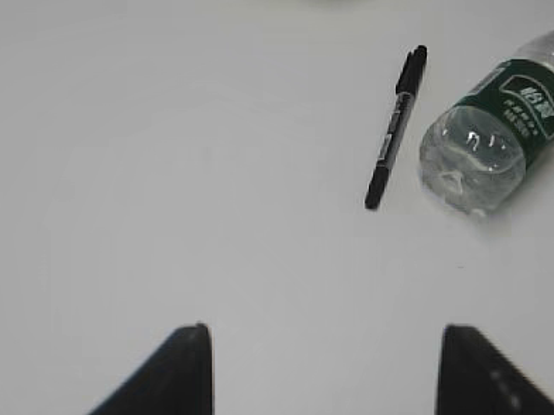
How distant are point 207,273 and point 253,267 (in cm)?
2.6

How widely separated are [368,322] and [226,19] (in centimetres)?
25.7

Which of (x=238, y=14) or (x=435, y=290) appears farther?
(x=238, y=14)

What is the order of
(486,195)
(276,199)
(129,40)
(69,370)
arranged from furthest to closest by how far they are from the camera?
(129,40)
(276,199)
(486,195)
(69,370)

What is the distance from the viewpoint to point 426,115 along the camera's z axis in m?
0.451

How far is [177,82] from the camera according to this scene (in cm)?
47.2

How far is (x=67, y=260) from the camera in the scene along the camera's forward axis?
0.395 metres

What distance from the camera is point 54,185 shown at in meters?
0.425

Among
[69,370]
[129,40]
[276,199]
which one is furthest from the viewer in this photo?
[129,40]

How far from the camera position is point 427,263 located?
389 millimetres

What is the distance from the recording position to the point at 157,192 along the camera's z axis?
0.421 metres

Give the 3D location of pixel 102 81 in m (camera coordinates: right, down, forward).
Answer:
(-0.117, -0.085, 0.474)

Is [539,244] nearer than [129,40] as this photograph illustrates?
Yes

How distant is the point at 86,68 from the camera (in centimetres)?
48.1

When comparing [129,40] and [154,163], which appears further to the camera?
[129,40]

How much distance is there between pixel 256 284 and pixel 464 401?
0.939ft

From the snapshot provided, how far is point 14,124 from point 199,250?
15.6 centimetres

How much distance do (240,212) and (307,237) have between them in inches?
1.69

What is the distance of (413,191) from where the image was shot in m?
0.417

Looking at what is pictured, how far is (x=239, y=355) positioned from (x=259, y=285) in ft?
0.134

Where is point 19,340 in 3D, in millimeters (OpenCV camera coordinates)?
(-132, 69, 369)

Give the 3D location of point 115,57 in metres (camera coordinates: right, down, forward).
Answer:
(-0.112, -0.105, 0.487)

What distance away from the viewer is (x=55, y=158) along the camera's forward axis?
43.7 cm
